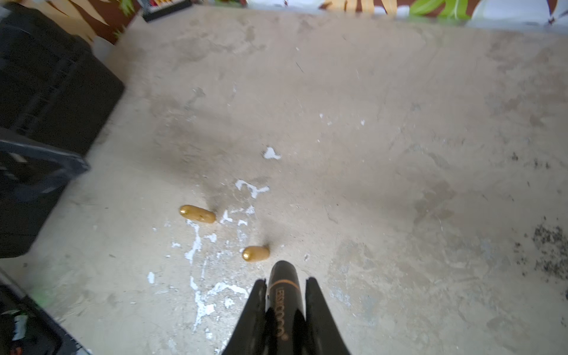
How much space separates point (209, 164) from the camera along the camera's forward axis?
0.374 metres

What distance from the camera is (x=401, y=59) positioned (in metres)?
0.365

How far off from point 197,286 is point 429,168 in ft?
1.277

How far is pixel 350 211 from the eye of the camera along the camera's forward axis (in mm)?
298

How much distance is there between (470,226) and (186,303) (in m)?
0.415

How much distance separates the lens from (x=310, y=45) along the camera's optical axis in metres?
0.418

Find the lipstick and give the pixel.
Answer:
(281, 295)

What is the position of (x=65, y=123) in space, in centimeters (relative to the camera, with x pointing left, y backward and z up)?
(43.0, -39.3, 10.0)

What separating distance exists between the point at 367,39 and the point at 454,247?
0.371m

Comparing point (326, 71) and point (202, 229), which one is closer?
point (202, 229)

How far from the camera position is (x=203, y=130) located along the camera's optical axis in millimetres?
402

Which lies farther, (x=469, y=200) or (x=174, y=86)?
(x=174, y=86)

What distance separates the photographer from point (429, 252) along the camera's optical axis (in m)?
0.263

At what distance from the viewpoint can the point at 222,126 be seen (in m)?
0.395

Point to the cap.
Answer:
(281, 270)

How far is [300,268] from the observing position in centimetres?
28.7

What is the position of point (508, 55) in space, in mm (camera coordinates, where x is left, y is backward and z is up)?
(-373, -328, 187)

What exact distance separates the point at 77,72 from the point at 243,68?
0.320 meters

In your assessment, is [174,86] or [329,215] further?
[174,86]
